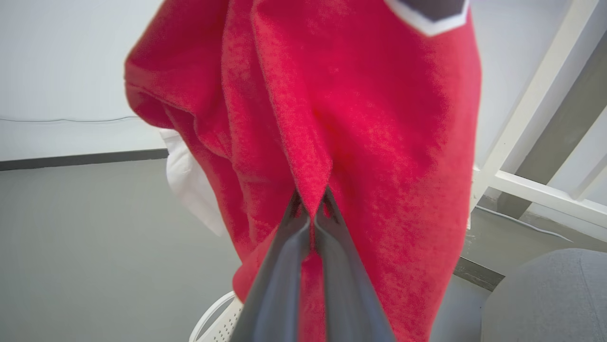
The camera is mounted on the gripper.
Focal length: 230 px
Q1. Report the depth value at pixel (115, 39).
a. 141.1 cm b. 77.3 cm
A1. b

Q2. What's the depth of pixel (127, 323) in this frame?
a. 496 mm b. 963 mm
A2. a

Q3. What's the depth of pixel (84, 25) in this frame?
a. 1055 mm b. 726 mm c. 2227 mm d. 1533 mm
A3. b

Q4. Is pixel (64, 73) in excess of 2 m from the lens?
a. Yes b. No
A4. b

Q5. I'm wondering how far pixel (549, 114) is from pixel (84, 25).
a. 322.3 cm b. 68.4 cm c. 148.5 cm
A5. c

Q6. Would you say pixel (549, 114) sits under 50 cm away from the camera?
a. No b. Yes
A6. a

